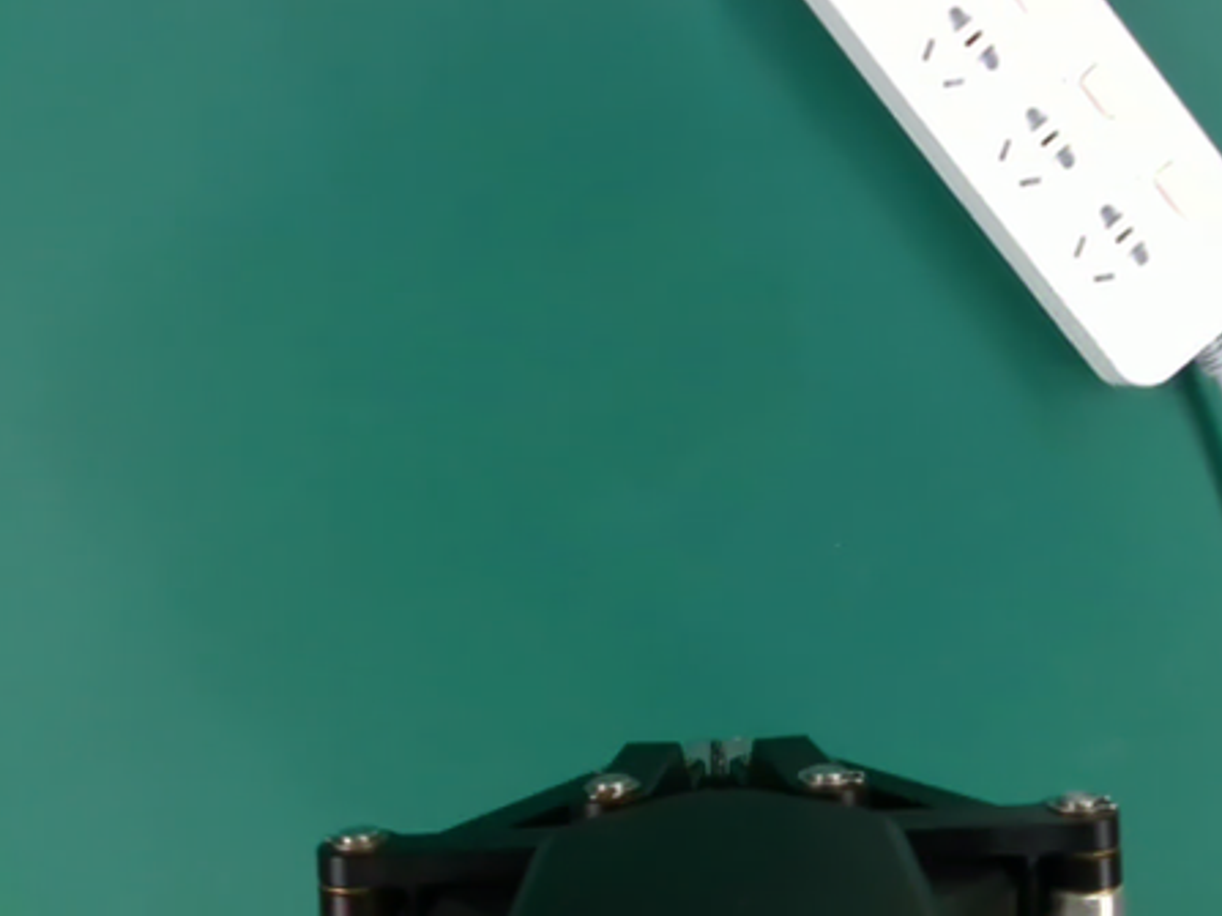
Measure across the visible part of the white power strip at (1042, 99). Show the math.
Real size ≈ 7.8 cm
Endpoints: (944, 175), (1128, 34)
Size in pixels = √((1128 − 944)² + (175 − 34)²) = 232 px
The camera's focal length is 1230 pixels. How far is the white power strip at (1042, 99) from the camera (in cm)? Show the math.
Distance from the camera = focal length × real size / size in pixels = 1230 × 7.8 / 232 = 41.4 cm
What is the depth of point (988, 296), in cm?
45.2
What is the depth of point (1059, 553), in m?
0.465
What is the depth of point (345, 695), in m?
0.443
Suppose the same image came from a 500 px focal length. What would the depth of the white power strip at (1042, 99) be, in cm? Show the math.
Distance from the camera = focal length × real size / size in pixels = 500 × 7.8 / 232 = 16.8 cm
